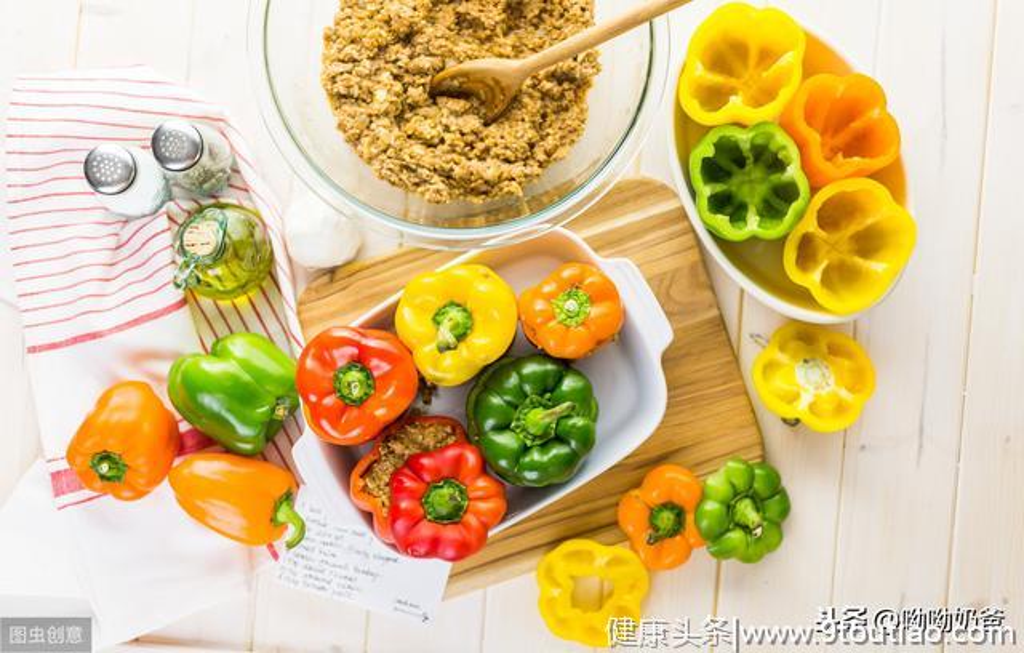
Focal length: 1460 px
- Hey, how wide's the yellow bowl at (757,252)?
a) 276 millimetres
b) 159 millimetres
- b)
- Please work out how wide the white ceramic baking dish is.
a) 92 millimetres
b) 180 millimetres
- b)
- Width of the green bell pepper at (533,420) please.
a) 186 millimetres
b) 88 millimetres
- b)
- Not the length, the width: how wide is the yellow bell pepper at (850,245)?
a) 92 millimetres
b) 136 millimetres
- a)
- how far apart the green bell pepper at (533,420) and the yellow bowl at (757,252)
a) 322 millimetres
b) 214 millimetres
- b)
